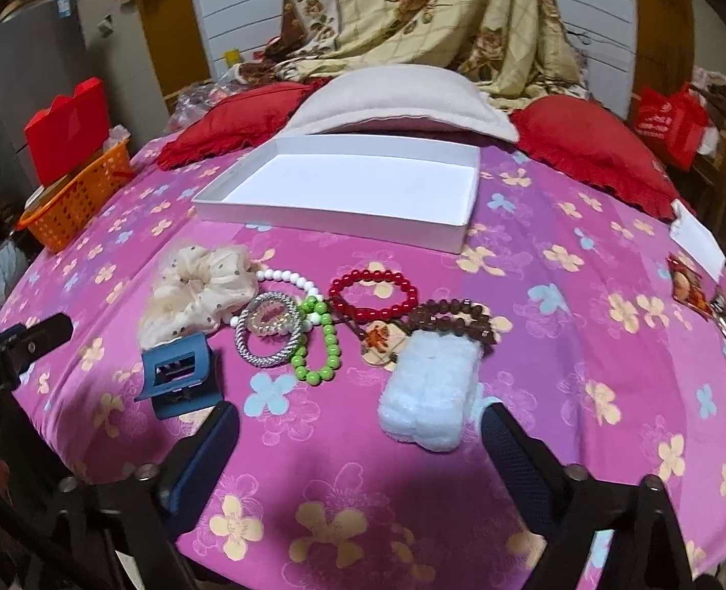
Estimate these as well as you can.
The depth of the point at (203, 278) is 0.258 m.
The point at (202, 153) and the point at (295, 535) are 0.687 m apart.
The distance between the camera and the point at (295, 535) comes out to 0.142 m.
The point at (613, 342) and the point at (202, 153) differ in depth, and the closer of them is the point at (613, 342).
Between the point at (90, 366) and the point at (127, 103), the one more in the foreground is the point at (90, 366).
The camera sees the point at (201, 110) at a depth of 0.816 m.
The 3D distance between the point at (613, 342) and the point at (201, 110) comes to 1.168 m.
